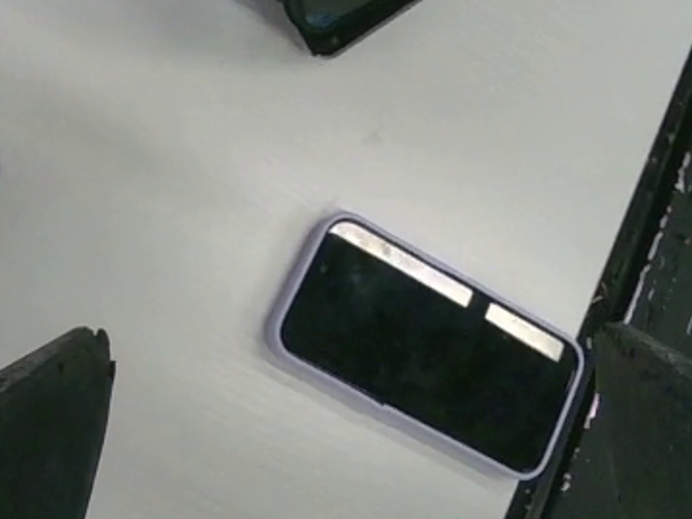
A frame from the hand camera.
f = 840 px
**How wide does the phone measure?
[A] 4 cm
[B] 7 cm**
B

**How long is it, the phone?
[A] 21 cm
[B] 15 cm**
B

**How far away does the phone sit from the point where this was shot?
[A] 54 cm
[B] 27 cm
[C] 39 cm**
C

